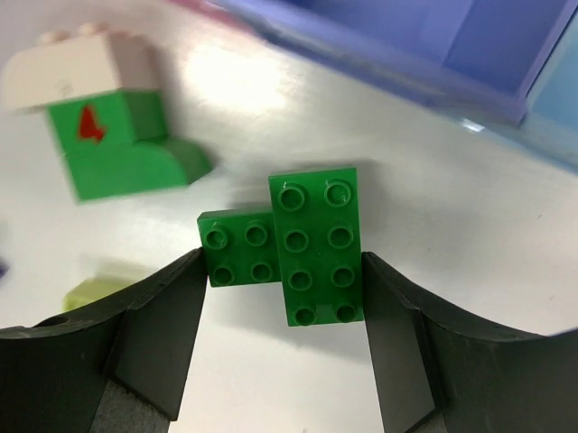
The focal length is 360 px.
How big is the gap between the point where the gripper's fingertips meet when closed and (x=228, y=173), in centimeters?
4.8

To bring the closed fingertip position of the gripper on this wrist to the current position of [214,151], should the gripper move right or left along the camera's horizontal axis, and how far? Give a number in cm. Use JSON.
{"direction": "left", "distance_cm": 3.2}

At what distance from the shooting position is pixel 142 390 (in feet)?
0.284

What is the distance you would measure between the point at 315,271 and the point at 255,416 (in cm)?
12.9

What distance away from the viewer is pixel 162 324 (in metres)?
0.099

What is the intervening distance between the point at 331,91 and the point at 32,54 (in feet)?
0.365

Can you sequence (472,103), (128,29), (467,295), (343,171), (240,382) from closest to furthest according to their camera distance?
1. (472,103)
2. (343,171)
3. (128,29)
4. (467,295)
5. (240,382)

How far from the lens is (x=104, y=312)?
0.271 ft

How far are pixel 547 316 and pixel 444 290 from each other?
53 mm

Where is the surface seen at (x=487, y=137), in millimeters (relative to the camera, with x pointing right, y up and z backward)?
(81, 33, -150)

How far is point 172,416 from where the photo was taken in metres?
0.108

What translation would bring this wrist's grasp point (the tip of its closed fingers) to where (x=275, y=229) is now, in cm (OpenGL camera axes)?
(-0.3, 1.3, 1.2)

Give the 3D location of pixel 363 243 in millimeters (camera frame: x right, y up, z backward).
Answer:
(32, -14, -169)

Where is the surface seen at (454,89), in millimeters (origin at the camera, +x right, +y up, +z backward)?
(34, 27, -76)

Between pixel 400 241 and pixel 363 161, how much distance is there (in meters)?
0.043

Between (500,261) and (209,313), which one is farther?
(209,313)

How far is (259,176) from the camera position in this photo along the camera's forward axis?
0.163 m

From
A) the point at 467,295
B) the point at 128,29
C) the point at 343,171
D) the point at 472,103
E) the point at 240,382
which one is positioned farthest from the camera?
the point at 240,382

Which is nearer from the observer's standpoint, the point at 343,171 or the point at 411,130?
the point at 343,171

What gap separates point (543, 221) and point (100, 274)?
220 millimetres

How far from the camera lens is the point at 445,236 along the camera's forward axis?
6.49 inches

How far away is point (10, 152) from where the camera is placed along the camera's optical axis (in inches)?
6.68

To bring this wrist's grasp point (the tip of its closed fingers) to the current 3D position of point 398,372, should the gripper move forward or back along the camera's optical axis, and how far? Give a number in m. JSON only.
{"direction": "back", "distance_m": 0.058}

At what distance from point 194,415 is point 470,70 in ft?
0.752

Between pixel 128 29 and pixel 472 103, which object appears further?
pixel 128 29

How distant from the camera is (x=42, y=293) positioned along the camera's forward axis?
194 mm

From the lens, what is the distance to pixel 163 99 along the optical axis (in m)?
0.156
